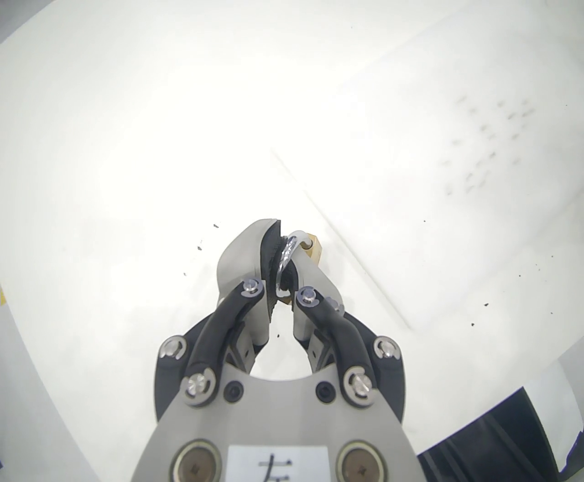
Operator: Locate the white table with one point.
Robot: column 136, row 136
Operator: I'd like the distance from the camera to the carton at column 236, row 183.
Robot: not in this picture
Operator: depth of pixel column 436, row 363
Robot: approximately 17.5 centimetres
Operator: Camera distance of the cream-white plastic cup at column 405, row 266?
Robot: not found
